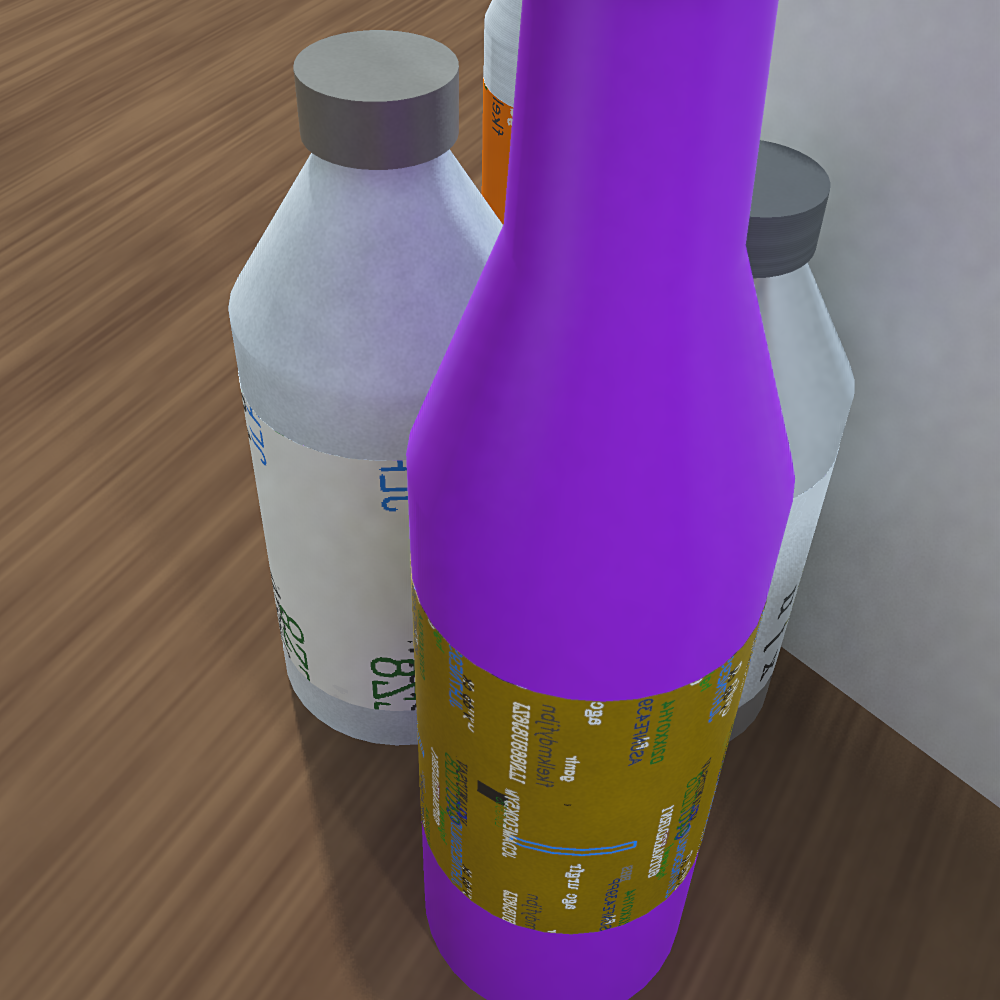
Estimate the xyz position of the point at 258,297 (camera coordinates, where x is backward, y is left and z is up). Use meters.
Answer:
(-0.237, 0.048, 0.040)

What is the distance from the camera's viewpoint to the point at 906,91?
0.751 ft

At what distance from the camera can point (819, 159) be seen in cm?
25.1

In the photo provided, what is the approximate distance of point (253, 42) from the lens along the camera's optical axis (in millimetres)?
615

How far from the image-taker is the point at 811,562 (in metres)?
0.311

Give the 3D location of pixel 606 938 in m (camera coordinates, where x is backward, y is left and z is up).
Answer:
(-0.236, -0.021, -0.087)

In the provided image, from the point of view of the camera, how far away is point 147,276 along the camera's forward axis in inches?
18.15

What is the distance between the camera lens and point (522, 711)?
186 mm

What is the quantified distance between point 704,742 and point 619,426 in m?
0.071

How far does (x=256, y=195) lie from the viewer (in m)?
0.506

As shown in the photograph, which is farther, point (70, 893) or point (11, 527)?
point (11, 527)

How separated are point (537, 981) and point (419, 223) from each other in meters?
0.155

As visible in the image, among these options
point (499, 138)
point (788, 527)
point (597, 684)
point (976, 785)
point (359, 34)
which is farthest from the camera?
point (499, 138)

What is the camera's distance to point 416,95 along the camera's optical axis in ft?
0.687

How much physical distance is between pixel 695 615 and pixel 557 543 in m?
0.024

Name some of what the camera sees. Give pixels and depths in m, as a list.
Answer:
- bottle (355,360): 0.228 m

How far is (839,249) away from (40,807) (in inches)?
9.05

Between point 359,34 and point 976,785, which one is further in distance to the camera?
point 976,785
